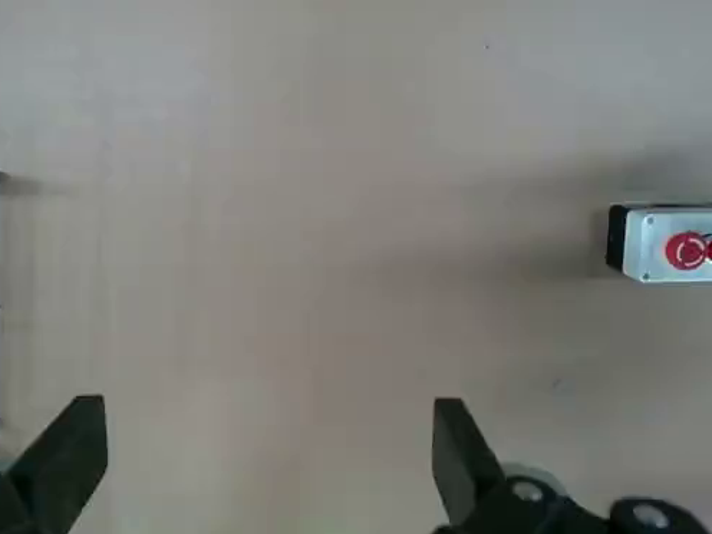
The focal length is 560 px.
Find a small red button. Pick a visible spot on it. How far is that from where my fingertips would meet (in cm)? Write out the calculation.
Where the fingertips would meet: at (273, 406), depth ~ 15.6 cm
Small red button: at (684, 250), depth ~ 54.2 cm
Forward = object depth - fingertip depth = 54.2 - 15.6 = 38.6 cm
Right of the fingertips ~ 38.3 cm
Down from the fingertips ~ -2.7 cm
Distance = sqrt(forward**2 + right**2 + down**2) = sqrt(38.6**2 + 38.3**2 + (-2.7)**2) = 54.4 cm
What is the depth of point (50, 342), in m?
0.646
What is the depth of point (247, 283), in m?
0.633
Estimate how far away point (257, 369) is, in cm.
65.1
